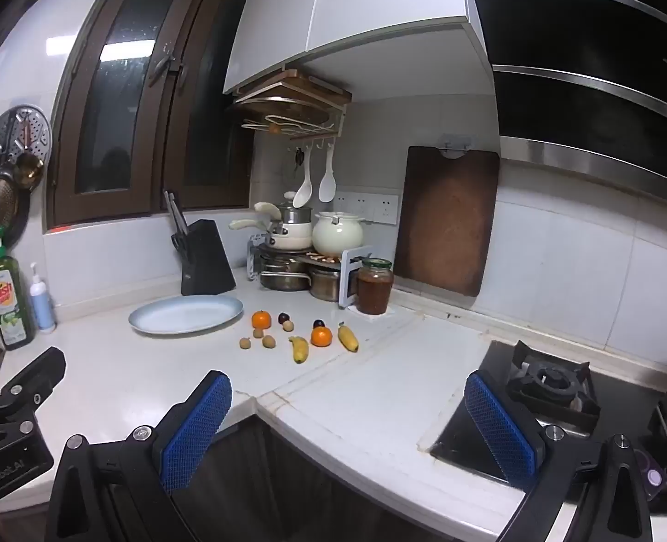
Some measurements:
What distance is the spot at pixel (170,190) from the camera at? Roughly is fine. It's roughly 69 centimeters from the lens.
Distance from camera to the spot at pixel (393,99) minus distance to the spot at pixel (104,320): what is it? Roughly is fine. Roughly 20 centimeters.
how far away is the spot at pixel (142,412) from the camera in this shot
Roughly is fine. Close to 32 centimeters.
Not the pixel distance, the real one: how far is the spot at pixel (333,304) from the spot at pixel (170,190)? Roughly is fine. Looks like 59 centimeters.
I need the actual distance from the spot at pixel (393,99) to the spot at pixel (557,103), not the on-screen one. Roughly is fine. 52 centimeters or so.
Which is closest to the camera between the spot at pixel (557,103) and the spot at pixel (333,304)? Going with the spot at pixel (557,103).
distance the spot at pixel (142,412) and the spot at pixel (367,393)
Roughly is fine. Around 37 centimeters.
